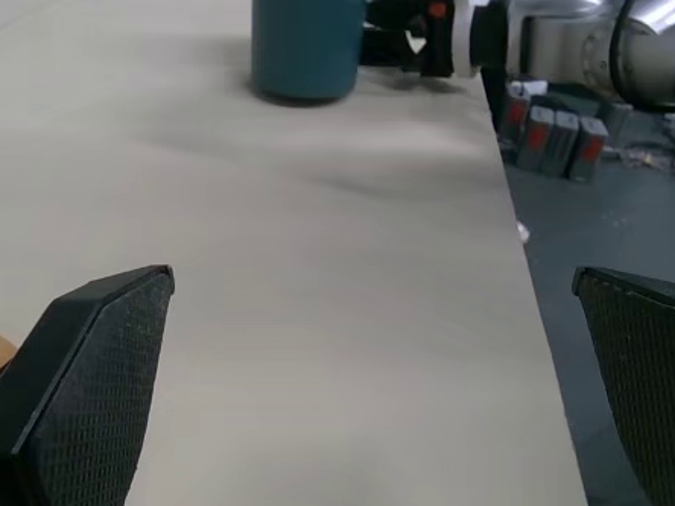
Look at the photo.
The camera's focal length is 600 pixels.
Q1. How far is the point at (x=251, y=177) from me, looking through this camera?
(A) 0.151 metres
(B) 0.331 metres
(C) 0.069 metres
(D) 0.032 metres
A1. B

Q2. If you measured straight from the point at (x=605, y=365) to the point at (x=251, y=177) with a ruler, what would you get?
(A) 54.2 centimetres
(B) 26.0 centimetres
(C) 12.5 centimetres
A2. B

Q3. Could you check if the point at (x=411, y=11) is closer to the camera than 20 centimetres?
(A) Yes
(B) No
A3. B

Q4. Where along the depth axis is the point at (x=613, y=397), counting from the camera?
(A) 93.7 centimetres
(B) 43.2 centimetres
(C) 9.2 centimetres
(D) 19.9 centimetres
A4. C

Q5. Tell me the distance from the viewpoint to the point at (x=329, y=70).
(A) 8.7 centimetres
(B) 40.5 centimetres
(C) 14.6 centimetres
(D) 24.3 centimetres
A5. B

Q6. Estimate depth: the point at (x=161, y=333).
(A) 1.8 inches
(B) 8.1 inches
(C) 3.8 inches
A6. C

